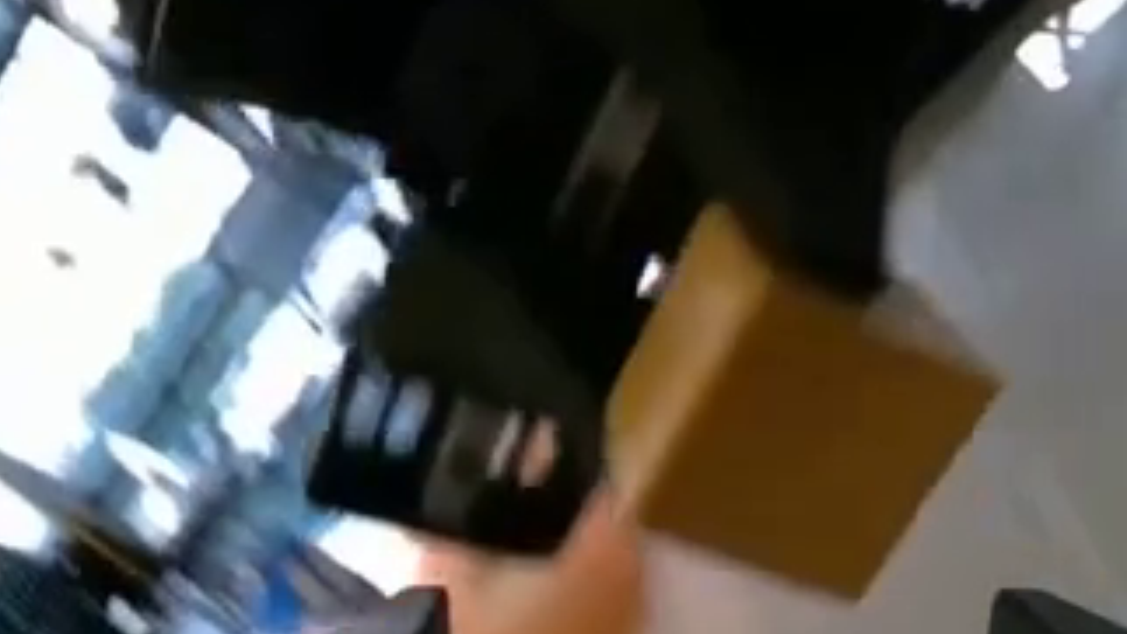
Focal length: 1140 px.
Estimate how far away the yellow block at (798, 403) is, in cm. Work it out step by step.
Actual size: about 3.0 cm
Edges: (724, 553), (849, 302)
Size in the image = sqrt((849 - 724)^2 + (553 - 302)^2) = 280 px
Distance from the camera = focal length * actual size / size in the image = 1140 * 3.0 / 280 = 12.2 cm
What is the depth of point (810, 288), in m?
0.113
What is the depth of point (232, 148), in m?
3.217
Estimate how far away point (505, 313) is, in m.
0.175
